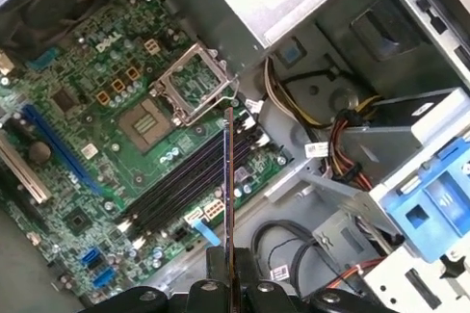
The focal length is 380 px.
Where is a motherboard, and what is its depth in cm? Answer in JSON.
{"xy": [96, 144], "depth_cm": 36.6}
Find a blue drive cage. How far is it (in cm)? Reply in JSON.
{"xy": [464, 183], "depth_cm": 21.9}
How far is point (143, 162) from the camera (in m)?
0.367
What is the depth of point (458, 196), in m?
0.225
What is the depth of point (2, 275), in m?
0.306
